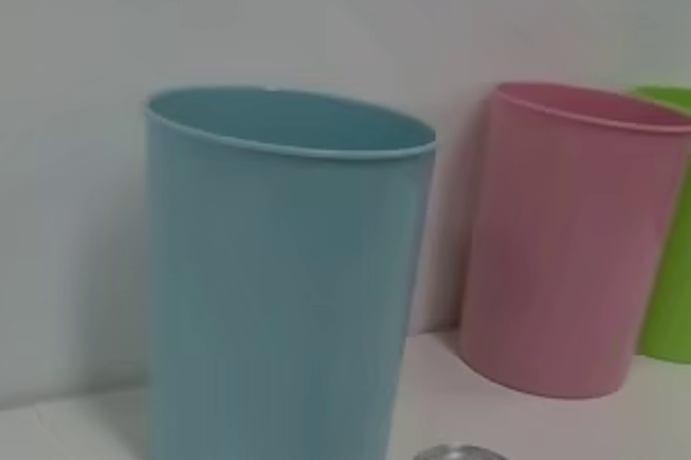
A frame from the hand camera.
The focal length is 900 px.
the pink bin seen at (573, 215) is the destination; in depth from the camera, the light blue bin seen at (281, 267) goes farther
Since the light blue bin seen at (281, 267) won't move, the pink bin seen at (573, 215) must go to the left in the image to meet it.
